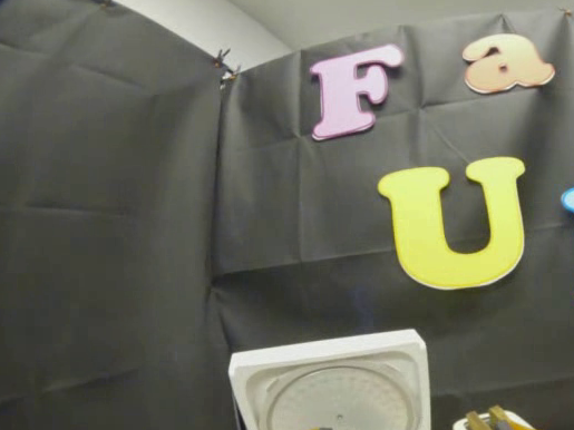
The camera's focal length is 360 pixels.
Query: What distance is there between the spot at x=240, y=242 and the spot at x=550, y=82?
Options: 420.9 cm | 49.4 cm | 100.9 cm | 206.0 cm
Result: 100.9 cm
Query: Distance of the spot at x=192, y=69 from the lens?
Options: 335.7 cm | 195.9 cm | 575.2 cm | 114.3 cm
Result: 114.3 cm
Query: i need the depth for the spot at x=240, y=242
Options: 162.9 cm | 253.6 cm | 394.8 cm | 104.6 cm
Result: 104.6 cm
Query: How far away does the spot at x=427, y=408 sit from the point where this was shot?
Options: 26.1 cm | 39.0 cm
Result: 39.0 cm
